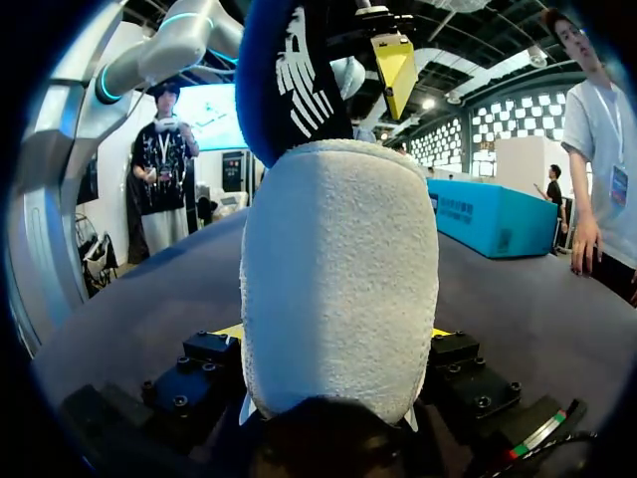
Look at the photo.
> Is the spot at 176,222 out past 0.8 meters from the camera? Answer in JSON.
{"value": true}
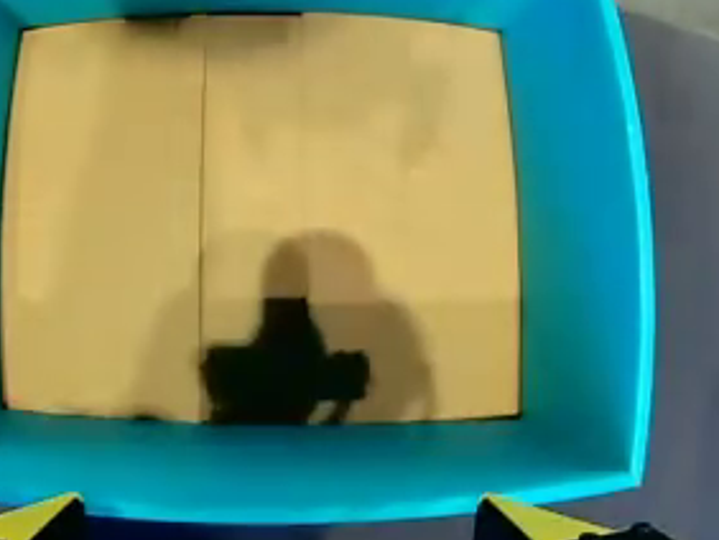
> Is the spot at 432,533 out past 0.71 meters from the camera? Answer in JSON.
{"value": false}
